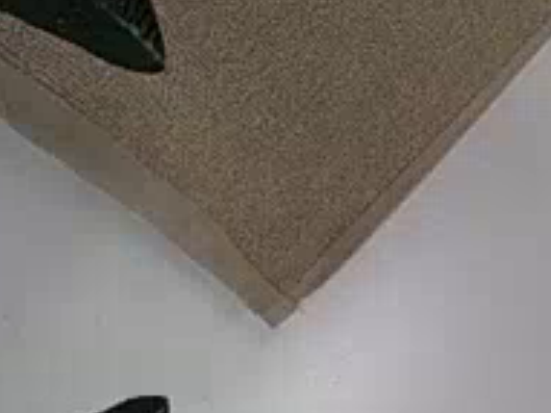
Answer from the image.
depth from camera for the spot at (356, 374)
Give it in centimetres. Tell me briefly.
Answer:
The range from the camera to the spot at (356, 374) is 29.9 centimetres.
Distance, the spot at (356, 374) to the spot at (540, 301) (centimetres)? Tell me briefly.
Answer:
The 3D distance between the spot at (356, 374) and the spot at (540, 301) comes to 10.5 centimetres.
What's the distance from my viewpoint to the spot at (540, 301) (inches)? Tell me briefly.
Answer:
The distance between the lens and the spot at (540, 301) is 12.1 inches.
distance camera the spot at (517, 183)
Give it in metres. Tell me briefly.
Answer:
The camera is separated from the spot at (517, 183) by 0.285 metres.
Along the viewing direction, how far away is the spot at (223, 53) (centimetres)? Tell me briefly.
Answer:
From the viewpoint of this photo, the spot at (223, 53) is 24.1 centimetres away.
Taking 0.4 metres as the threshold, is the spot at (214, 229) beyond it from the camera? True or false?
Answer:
False.
